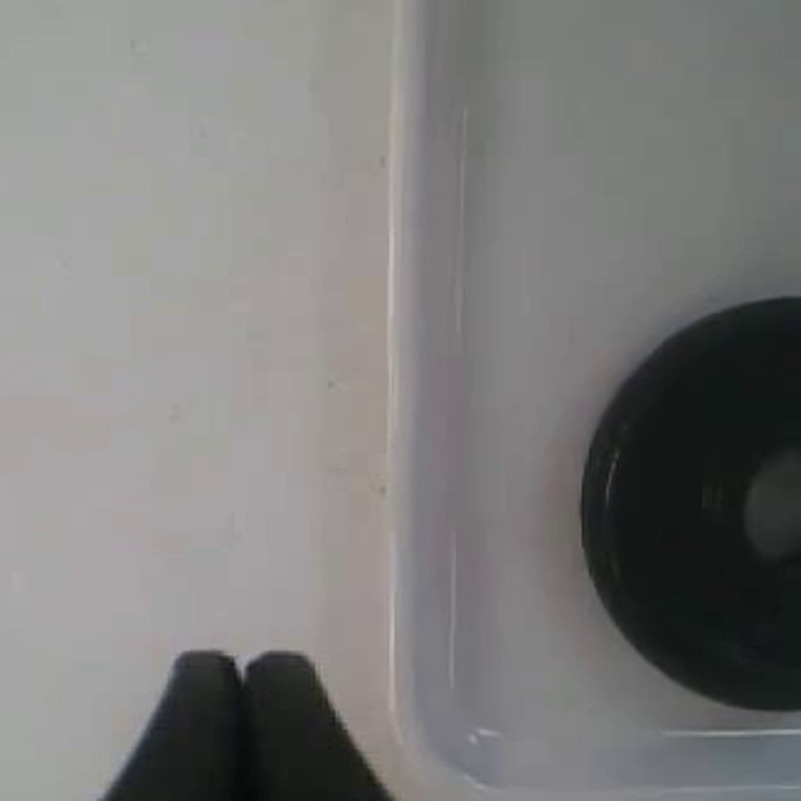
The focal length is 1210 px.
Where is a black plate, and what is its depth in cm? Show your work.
Position in the image: (794, 501)
Endpoints: (791, 299), (791, 708)
Size in pixels = 708 - 299 = 409 px
Real size ≈ 8.9 cm
Depth = focal length × real size / size in pixels = 1210 × 8.9 / 409 = 26.3 cm
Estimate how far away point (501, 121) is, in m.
0.272
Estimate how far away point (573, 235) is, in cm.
27.3
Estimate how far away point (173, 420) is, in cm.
26.8
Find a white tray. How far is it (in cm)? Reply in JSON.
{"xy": [430, 375], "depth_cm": 27.2}
